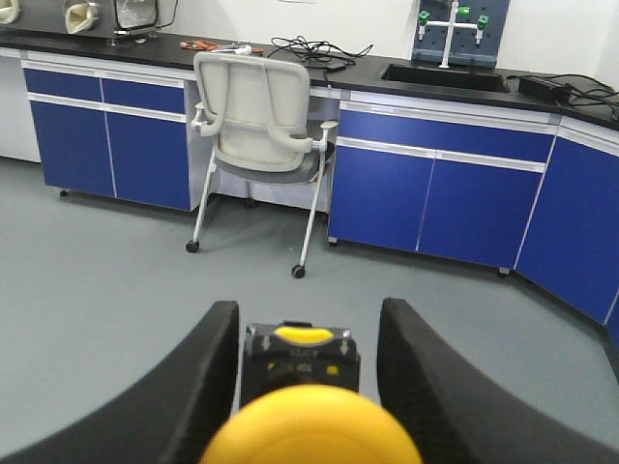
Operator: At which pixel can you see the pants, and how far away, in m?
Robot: I don't see the pants anywhere in the frame.
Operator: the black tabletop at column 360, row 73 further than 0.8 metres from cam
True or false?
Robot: true
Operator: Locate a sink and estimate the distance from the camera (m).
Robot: column 440, row 76, 2.2 metres
